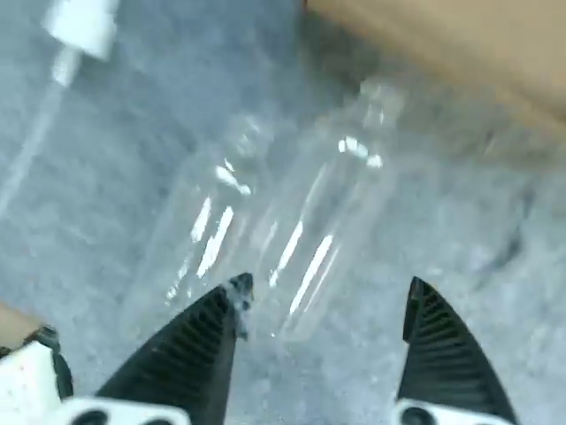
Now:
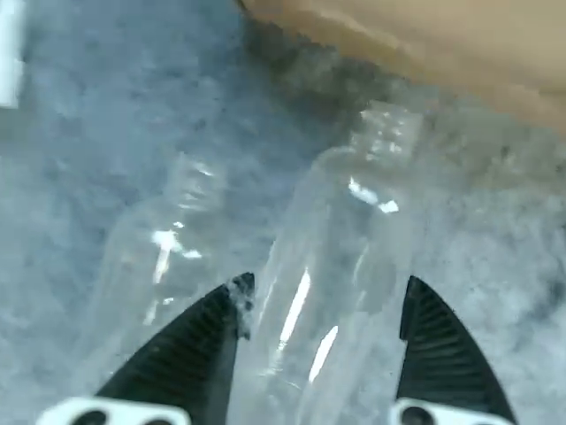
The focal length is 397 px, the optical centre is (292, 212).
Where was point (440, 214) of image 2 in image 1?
[433, 181]
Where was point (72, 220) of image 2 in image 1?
[140, 158]
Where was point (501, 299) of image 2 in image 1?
[471, 250]
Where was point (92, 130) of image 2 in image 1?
[165, 86]
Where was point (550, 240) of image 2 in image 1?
[513, 208]
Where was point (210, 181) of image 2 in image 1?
[256, 137]
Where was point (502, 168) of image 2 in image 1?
[484, 149]
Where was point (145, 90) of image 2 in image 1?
[212, 59]
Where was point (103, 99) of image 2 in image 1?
[176, 62]
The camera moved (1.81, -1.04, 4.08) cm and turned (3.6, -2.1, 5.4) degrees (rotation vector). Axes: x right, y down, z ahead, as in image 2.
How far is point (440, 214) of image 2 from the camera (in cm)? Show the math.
Match in image 1: (433, 181)
Lens distortion: small
Without the rotation = (433, 181) rotated by (-3.6, 2.1, -5.4) degrees = (447, 192)
Shift in y = 192 - 214 = -22 px
Pixels from centre = 192 - 212 = -20 px
Depth = (focal length · move down - pixels from centre · move ahead) / shift = (397 · (-1.04) - (-20) · 4.08) / (-22) = (-412.88 - (-81.6)) / (-22) = -331.28 / (-22) = 15.1 cm
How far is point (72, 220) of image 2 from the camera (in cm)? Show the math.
Match in image 1: (140, 158)
Lens distortion: small
Without the rotation = (140, 158) rotated by (-3.6, 2.1, -5.4) degrees = (154, 197)
Shift in x = 154 - 72 = 82 px
Pixels from centre = 154 - 292 = -138 px
Depth = (focal length · move right - pixels from centre · move ahead) / shift = (397 · 1.81 - (-138) · 4.08) / 82 = (718.57 - (-563.04)) / 82 = 1281.61 / 82 = 15.6 cm
